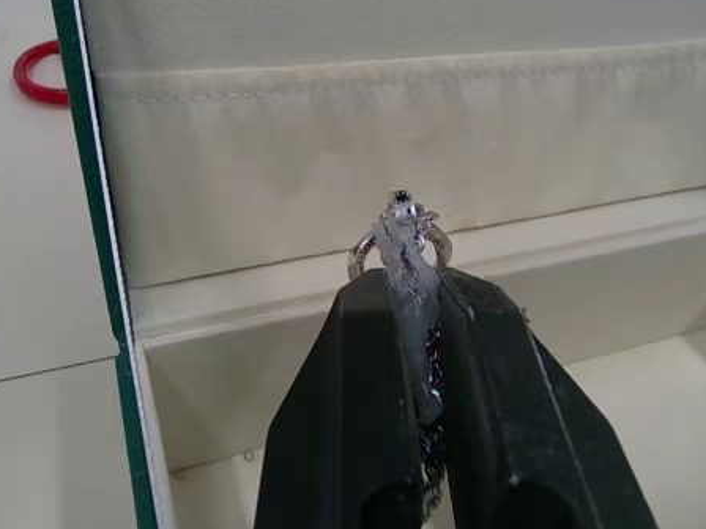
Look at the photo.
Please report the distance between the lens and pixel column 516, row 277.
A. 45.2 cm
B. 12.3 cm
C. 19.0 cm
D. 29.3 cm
C

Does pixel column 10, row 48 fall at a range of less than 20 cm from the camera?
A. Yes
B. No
B

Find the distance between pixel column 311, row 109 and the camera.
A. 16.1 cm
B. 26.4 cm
A

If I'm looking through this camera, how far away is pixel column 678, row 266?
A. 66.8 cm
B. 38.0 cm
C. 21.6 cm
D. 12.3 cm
C

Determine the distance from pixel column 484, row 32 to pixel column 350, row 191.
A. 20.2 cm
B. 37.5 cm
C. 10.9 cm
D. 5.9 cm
D

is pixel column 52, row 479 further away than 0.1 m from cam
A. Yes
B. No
A

